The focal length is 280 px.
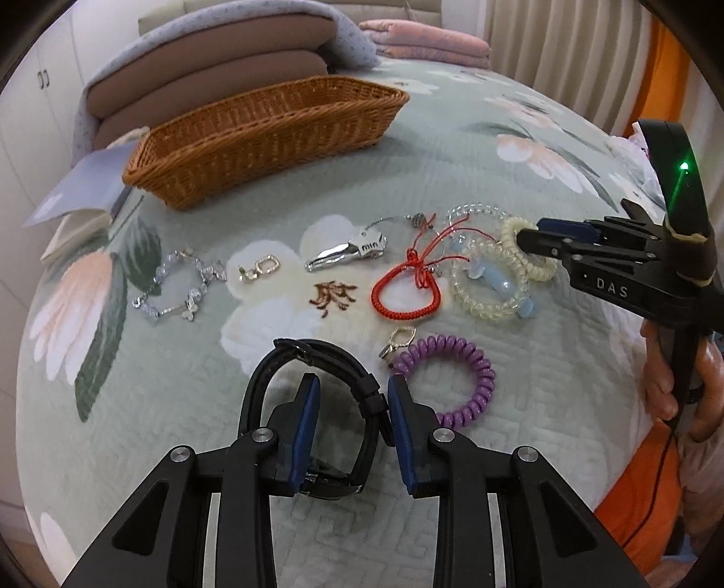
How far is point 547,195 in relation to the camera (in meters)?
0.24

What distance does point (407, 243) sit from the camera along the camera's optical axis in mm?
191

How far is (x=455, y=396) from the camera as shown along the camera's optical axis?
0.440 feet

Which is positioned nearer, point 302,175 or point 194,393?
point 194,393

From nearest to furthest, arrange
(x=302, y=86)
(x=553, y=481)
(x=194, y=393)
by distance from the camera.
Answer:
(x=553, y=481) → (x=194, y=393) → (x=302, y=86)

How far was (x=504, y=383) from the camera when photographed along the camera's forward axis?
0.448 feet

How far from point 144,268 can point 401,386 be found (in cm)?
22.0

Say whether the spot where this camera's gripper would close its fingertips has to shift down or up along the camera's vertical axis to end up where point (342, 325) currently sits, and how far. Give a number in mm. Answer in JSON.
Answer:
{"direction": "up", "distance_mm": 26}

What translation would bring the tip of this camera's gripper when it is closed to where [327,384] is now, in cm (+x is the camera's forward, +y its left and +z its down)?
(0.9, 1.4, 0.3)

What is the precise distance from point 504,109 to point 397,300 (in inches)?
23.10

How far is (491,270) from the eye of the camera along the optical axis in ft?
0.56

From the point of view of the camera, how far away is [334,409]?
0.13 m

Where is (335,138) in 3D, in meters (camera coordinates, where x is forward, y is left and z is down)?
(0.234, 0.020, -0.167)

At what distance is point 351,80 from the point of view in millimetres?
275

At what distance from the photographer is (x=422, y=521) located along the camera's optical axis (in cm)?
10.2

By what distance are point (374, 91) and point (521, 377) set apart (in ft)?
1.06

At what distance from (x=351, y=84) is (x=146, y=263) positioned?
321 millimetres

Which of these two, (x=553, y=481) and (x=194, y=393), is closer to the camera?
(x=553, y=481)

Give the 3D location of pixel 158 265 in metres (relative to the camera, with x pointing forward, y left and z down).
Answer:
(0.185, 0.162, -0.036)

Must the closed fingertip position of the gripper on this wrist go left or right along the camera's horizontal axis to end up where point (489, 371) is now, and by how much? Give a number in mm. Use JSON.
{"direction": "right", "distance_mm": 69}

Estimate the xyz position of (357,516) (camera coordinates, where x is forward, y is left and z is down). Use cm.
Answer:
(10.5, -0.1, 9.7)

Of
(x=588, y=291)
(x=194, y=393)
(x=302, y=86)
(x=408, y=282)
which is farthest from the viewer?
(x=302, y=86)

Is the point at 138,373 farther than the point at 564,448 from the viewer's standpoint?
Yes

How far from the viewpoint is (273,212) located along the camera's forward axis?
0.21m

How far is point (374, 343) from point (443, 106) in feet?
1.55

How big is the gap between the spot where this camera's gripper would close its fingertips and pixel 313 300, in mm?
59

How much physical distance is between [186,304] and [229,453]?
0.13m
